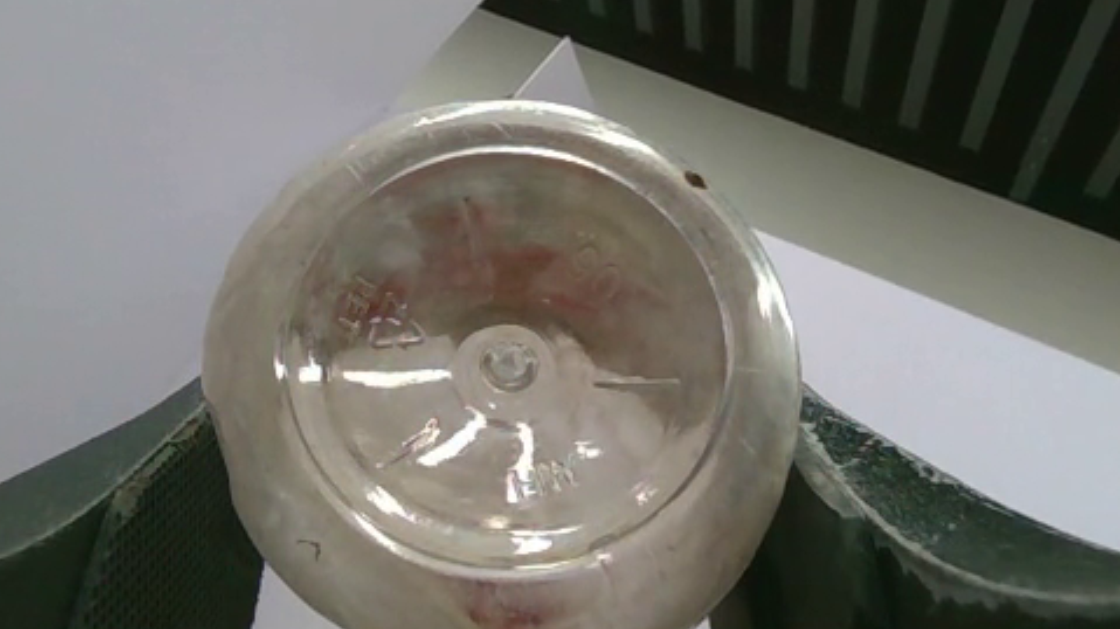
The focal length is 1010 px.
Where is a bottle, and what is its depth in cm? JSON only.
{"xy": [503, 389], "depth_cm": 9.4}
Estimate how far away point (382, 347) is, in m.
0.096
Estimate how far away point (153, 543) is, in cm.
7.3
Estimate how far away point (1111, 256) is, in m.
2.448
